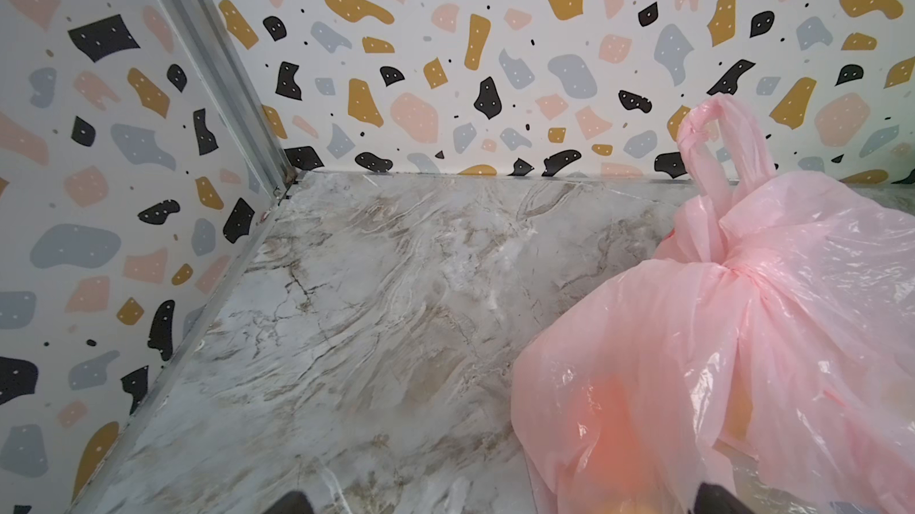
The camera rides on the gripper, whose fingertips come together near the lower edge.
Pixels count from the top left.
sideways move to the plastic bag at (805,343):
Right 4.9 inches.
